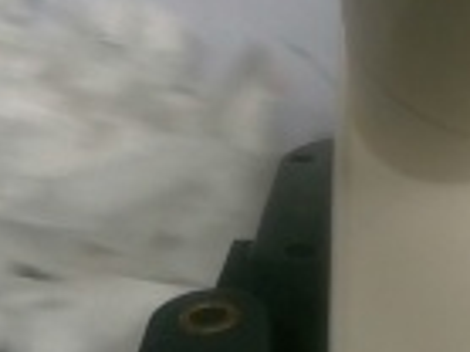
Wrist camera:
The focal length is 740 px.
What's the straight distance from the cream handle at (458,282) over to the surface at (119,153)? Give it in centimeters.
10.6 cm
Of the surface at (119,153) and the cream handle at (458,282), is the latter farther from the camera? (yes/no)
no
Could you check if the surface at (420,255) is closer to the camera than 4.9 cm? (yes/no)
no
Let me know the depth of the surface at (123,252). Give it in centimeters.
15.7 cm
